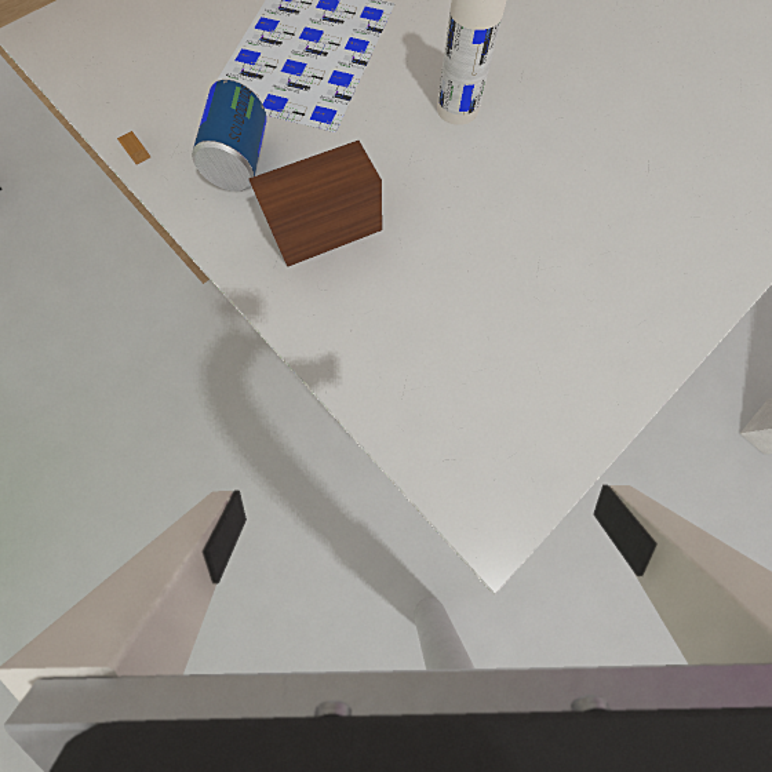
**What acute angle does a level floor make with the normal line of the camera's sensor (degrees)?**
74

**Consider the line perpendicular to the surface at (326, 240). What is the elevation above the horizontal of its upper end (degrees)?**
0

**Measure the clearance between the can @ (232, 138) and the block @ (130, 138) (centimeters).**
9.5

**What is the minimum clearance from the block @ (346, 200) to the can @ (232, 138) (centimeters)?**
6.0

